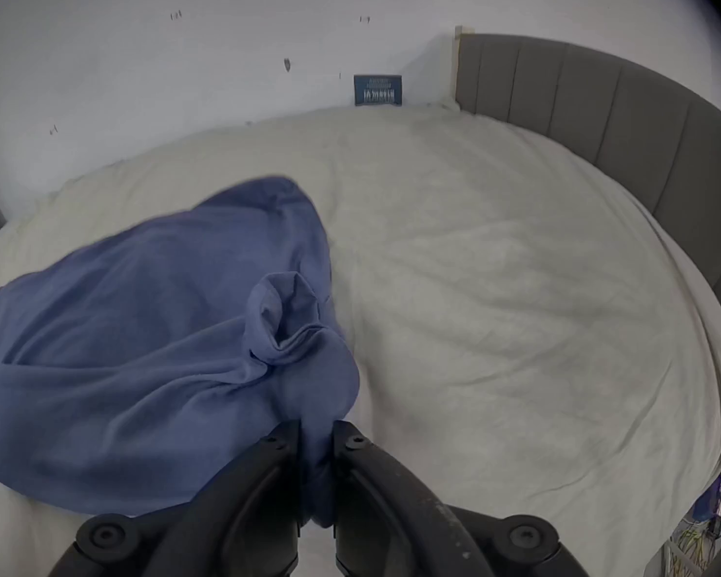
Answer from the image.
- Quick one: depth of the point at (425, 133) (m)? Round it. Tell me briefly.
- About 0.53 m.
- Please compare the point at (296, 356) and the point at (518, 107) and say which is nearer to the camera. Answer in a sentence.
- The point at (296, 356) is nearer.
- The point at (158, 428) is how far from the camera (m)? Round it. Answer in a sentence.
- The point at (158, 428) sits about 0.13 m away.
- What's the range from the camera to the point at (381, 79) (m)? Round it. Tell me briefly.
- Close to 0.82 m.
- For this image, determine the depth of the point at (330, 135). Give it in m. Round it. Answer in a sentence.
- Its depth is about 0.53 m.
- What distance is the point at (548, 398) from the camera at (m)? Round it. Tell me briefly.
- Roughly 0.17 m.
